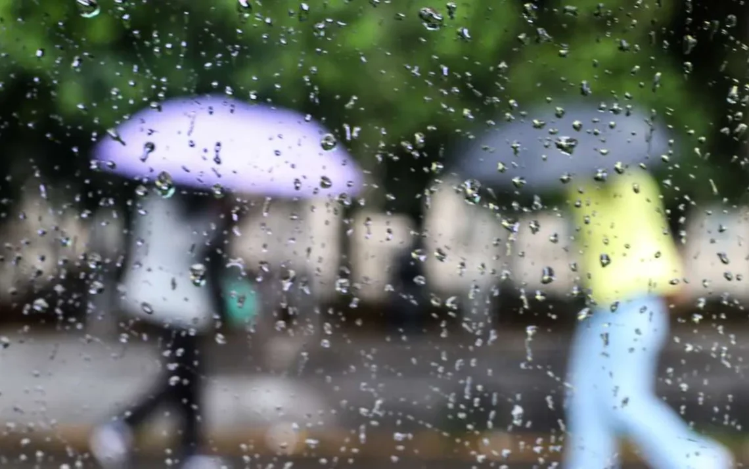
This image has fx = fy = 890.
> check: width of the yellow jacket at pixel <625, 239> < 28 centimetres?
No
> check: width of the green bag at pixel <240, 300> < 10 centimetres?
No
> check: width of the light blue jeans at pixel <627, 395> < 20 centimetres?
No
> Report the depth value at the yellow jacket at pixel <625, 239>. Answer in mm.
3910 millimetres
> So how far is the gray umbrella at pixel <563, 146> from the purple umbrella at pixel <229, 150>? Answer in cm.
147.2 centimetres
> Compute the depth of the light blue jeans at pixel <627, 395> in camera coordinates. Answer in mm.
4008 millimetres
